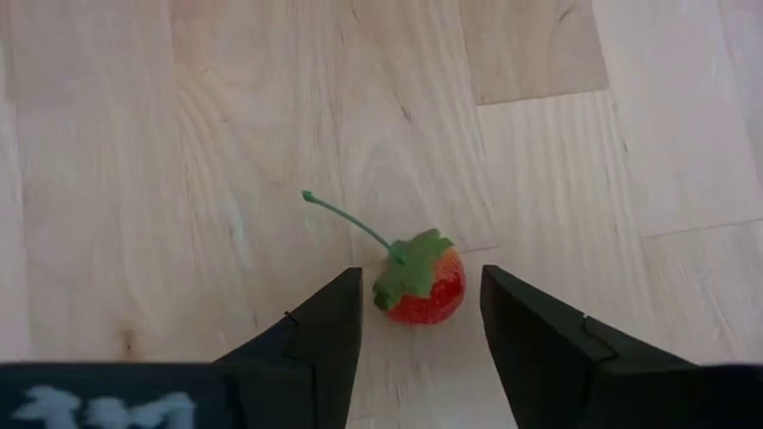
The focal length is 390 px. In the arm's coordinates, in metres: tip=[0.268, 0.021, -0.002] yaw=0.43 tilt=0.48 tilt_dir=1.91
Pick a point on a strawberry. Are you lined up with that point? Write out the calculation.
Strawberry: pixel (420, 286)
Spot straight below the gripper: (420, 282)
Error right in the picture ≈ 0.000 m
Error up in the picture ≈ -0.001 m
Picture right, in the arm's axes = (cos(yaw), sin(yaw)) = (cos(0.43), sin(0.43)) = (0.909, 0.417)
Picture up, in the arm's axes = (-sin(yaw), cos(yaw)) = (-0.417, 0.909)
Move = error right × picture right + error up × picture up = 0.000 × (0.909, 0.417) + (-0.001) × (-0.417, 0.909) = (0.000, -0.001) m
New position = tip + move = (0.268, 0.021) + (0.000, -0.001) = (0.268, 0.020) m
Distance to move = √(0.000² + (-0.001)²) = 0.001 m
Lined up (within 0.02 m)? 0.001 < 0.02, so yes
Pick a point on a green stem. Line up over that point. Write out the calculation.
Green stem: pixel (308, 197)
Spot straight below the gripper: (420, 282)
Error right in the picture ≈ -0.033 m
Error up in the picture ≈ 0.025 m
Picture right, in the arm's axes = (cos(yaw), sin(yaw)) = (cos(0.43), sin(0.43)) = (0.909, 0.417)
Picture up, in the arm's axes = (-sin(yaw), cos(yaw)) = (-0.417, 0.909)
Move = error right × picture right + error up × picture up = -0.033 × (0.909, 0.417) + 0.025 × (-0.417, 0.909) = (-0.040, 0.009) m
New position = tip + move = (0.268, 0.021) + (-0.040, 0.009) = (0.228, 0.030) m
Distance to move = √((-0.040)² + 0.009²) = 0.041 m
Lined up before moving (within 0.02 m)? 0.041 ≥ 0.02, so no
